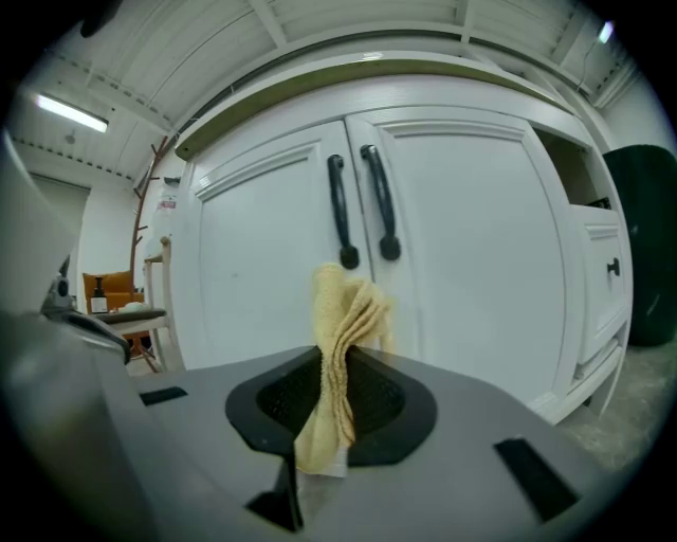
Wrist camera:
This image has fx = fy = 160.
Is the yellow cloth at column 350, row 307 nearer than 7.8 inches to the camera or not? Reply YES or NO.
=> YES.
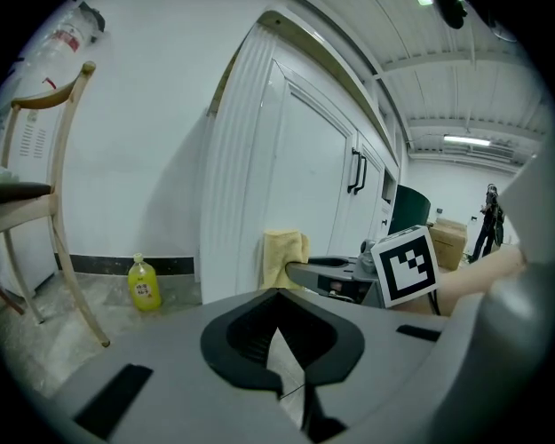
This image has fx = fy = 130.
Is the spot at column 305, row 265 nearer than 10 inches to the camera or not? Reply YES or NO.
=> YES.
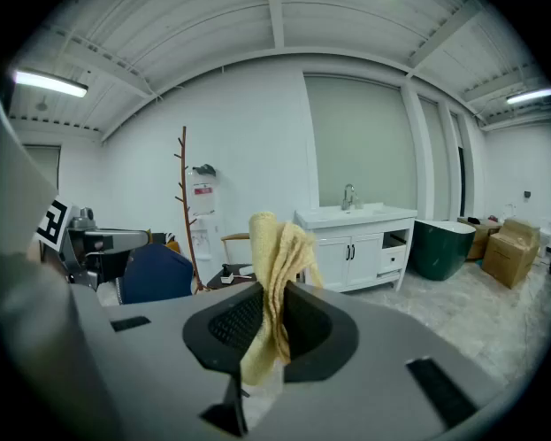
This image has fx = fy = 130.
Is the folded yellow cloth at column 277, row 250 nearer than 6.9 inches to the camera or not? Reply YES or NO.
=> YES.
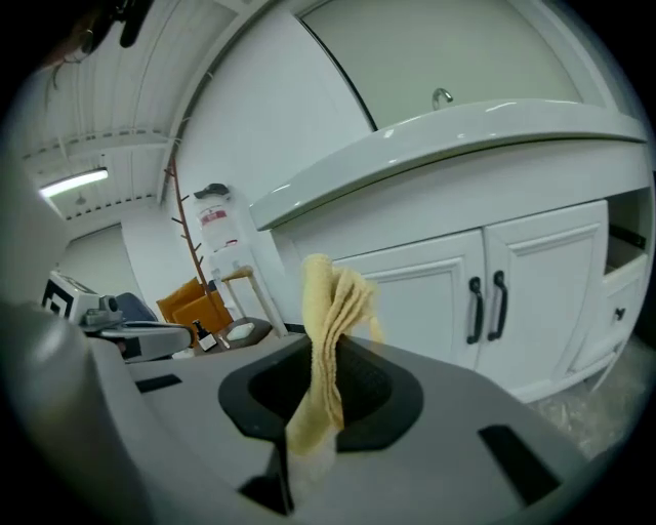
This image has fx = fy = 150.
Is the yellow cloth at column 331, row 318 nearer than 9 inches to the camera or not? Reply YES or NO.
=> YES.
